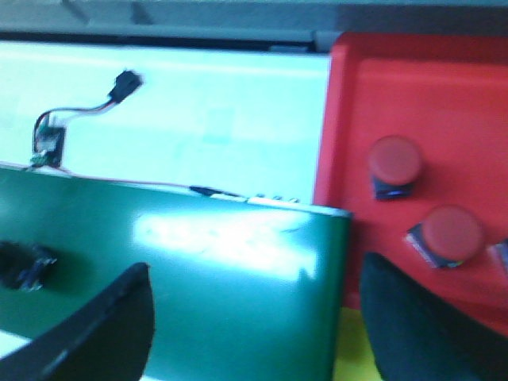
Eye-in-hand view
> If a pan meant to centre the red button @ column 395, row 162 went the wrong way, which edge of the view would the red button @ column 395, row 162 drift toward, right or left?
right
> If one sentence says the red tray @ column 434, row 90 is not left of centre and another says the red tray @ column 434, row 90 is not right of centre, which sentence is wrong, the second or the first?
the second
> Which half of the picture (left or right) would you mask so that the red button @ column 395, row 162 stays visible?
left
